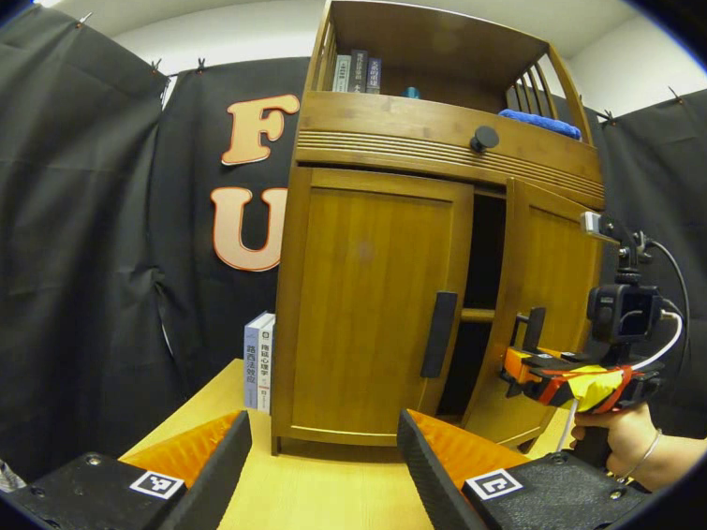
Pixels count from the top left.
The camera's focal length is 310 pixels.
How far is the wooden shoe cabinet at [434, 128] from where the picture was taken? 41.1 cm
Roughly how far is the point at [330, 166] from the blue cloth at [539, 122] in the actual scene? 41.1 cm
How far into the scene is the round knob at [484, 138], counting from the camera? 37.1 cm
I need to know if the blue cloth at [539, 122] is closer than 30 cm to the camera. No
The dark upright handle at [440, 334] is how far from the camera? 40.0 cm
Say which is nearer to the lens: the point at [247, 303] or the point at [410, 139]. The point at [410, 139]
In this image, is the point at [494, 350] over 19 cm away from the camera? Yes
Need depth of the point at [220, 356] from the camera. 105.0 cm
